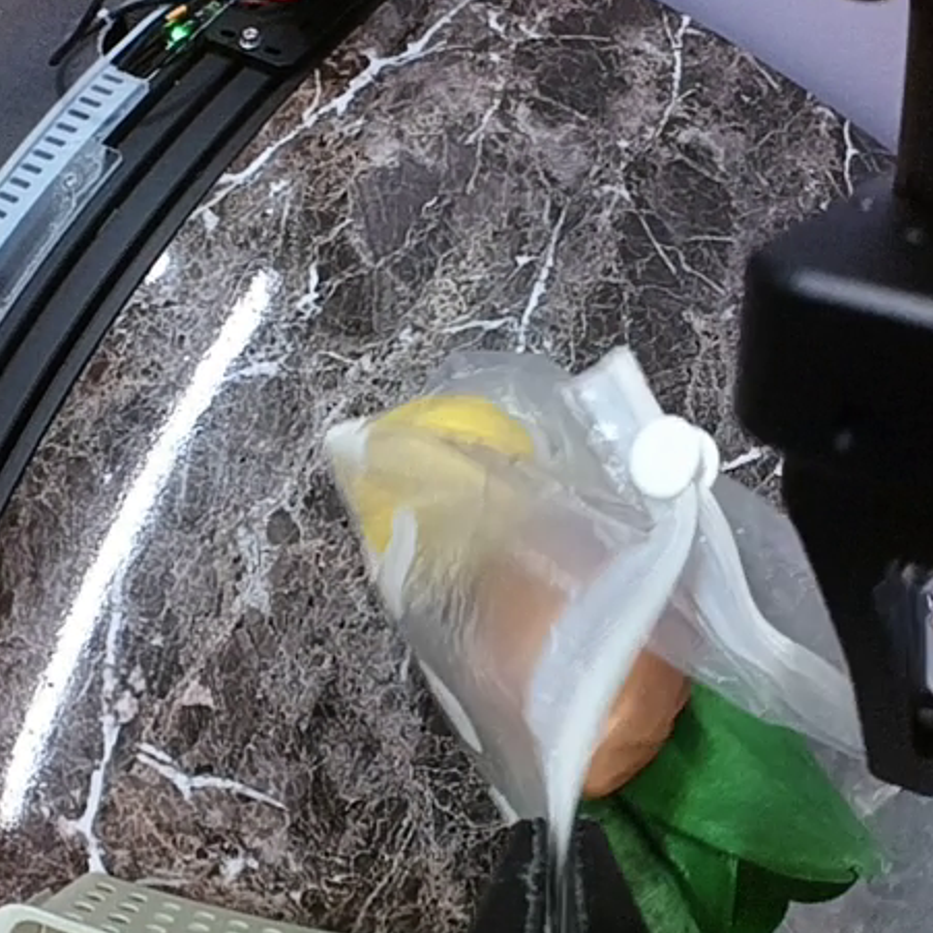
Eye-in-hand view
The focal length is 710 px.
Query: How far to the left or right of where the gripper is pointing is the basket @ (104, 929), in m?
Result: 0.160 m left.
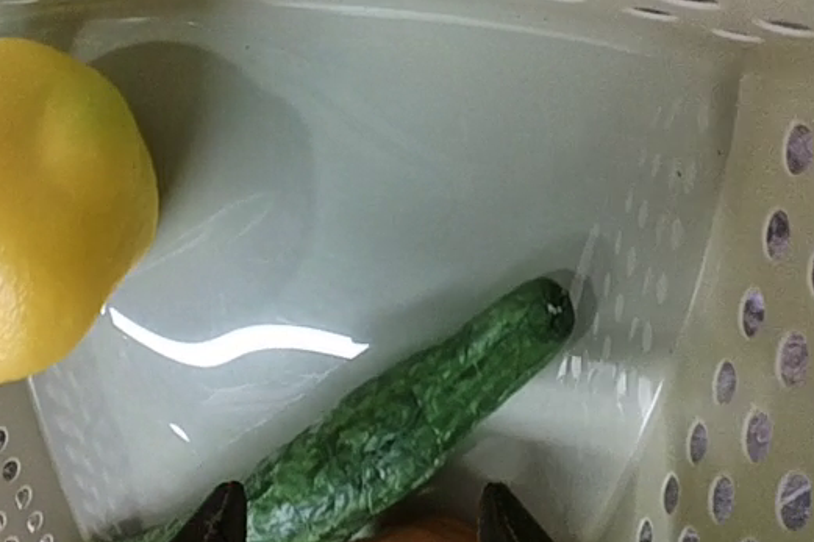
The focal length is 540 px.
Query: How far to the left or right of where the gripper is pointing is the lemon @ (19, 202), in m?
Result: 0.054 m left.
